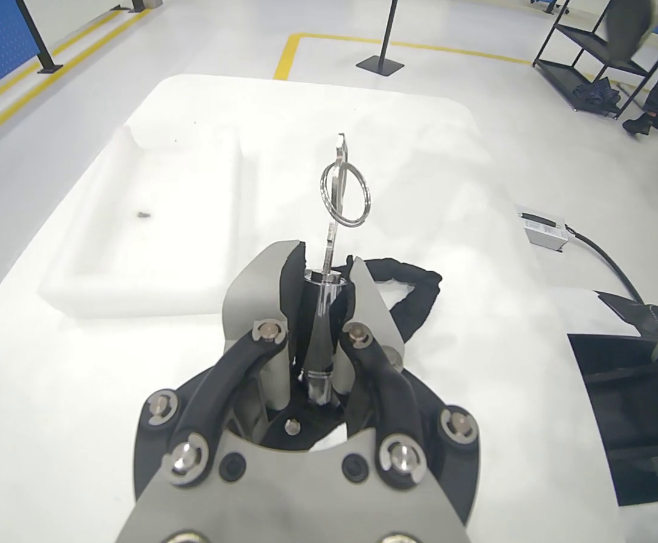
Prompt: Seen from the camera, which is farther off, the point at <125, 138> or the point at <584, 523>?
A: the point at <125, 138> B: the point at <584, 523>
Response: A: the point at <125, 138>

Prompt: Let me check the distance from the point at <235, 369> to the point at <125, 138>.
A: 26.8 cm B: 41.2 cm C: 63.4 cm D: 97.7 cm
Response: B: 41.2 cm

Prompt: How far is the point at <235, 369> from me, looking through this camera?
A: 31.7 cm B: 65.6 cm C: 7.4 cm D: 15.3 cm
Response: C: 7.4 cm

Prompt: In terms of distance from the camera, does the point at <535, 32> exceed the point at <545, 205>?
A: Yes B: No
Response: A: Yes

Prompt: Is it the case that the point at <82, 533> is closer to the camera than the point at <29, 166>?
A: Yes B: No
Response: A: Yes

